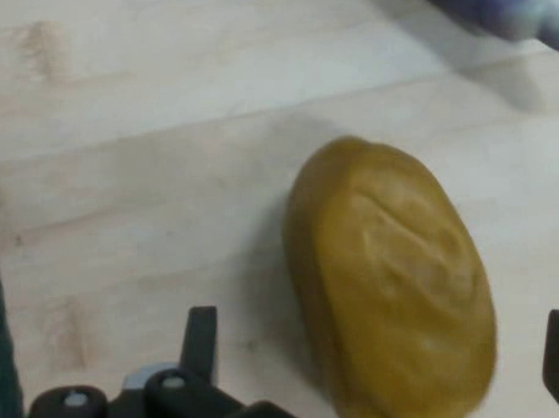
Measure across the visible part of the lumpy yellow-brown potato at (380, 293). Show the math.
Actual size ≈ 5.6 cm
Edge pixels: (302, 316), (482, 264)
Apparent size = √((482 − 302)² + (316 − 264)²) = 187 px
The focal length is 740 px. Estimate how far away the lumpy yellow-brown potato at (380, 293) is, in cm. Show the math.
Distance = focal length × actual size / apparent size = 740 × 5.6 / 187 = 22.2 cm
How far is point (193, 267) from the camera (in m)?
0.260
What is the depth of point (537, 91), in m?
0.290
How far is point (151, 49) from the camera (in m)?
0.277
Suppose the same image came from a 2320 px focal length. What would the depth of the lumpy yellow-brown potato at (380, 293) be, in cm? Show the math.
Distance = focal length × actual size / apparent size = 2320 × 5.6 / 187 = 69.5 cm
